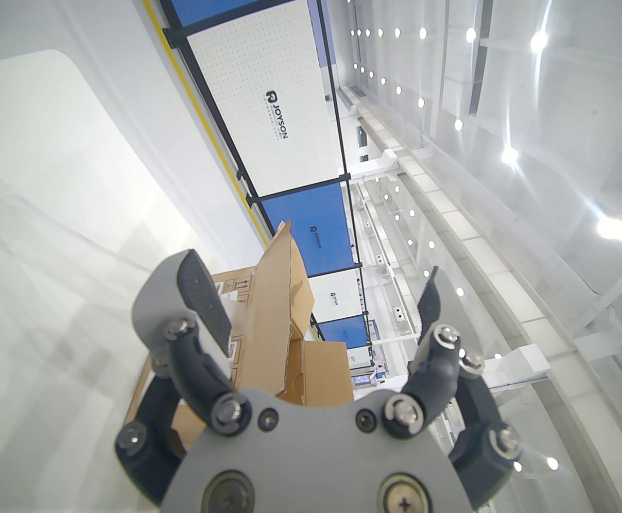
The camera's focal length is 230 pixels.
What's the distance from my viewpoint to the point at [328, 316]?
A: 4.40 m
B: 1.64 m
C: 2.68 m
A

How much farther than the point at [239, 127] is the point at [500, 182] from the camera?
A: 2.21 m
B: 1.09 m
A

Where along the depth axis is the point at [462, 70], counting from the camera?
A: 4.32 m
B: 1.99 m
A

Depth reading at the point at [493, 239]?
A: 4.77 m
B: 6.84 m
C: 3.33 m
A

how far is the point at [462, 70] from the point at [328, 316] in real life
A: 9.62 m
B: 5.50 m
B

